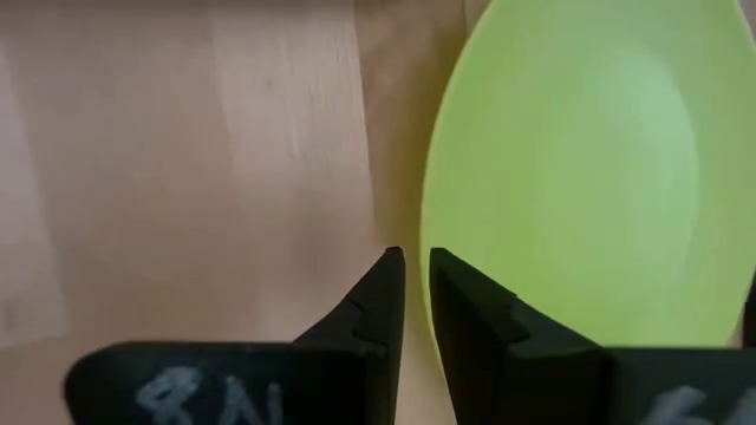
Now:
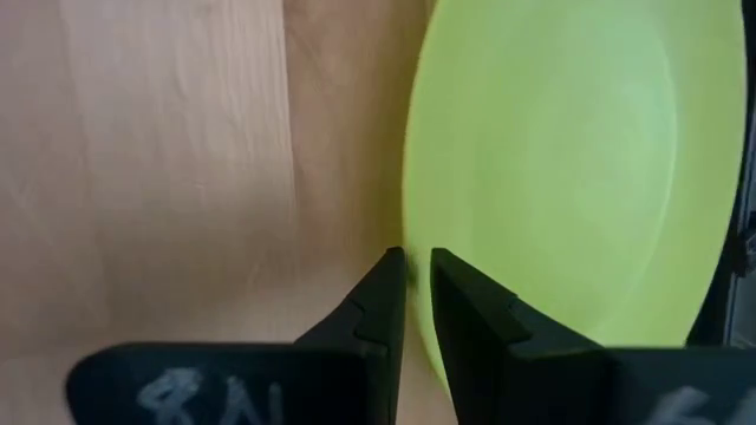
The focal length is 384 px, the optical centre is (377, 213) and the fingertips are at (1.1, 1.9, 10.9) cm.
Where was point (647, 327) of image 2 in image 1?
[688, 325]
